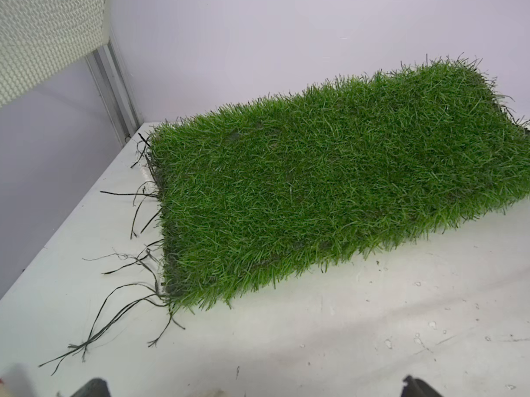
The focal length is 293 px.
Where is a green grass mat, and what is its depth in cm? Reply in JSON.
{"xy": [324, 185], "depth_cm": 24.8}
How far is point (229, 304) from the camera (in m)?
0.216
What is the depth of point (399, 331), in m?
0.191
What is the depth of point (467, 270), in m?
0.218
